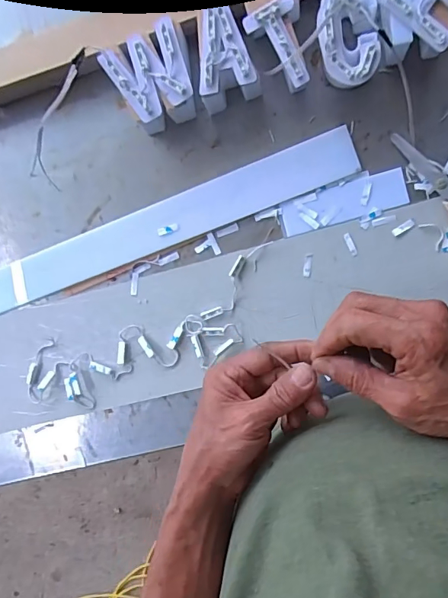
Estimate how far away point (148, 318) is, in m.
0.508
